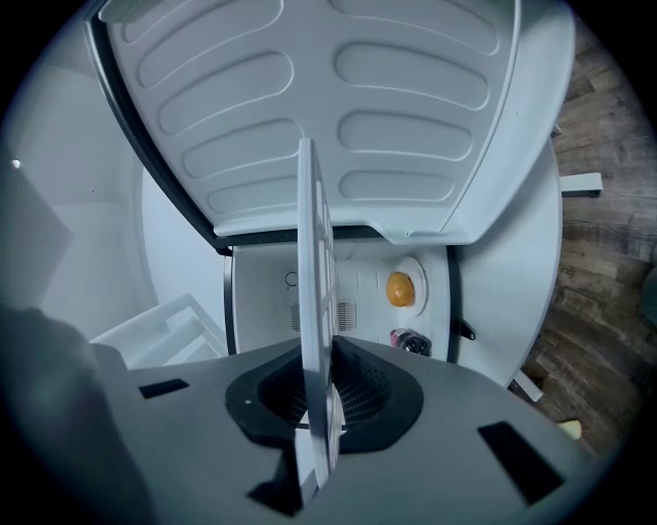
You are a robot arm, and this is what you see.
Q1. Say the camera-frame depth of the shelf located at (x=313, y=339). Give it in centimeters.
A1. 6.9 cm

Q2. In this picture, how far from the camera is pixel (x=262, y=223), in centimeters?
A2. 19.5 cm

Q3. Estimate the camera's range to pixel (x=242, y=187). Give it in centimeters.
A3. 16.1 cm

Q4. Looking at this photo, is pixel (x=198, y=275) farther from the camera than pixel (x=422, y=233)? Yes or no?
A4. Yes

